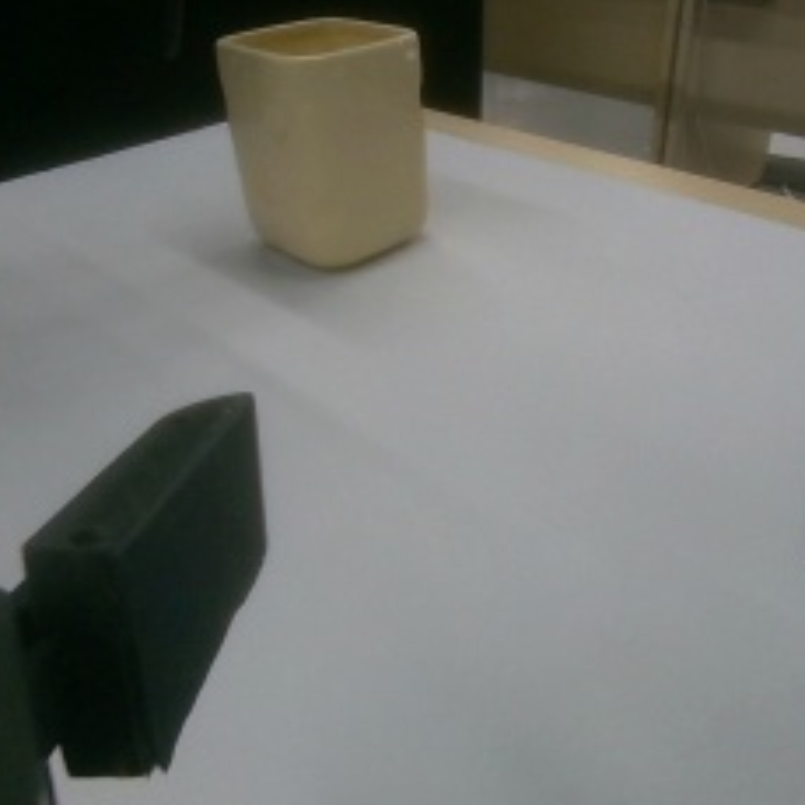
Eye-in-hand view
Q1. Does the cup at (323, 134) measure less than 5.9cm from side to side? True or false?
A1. False.

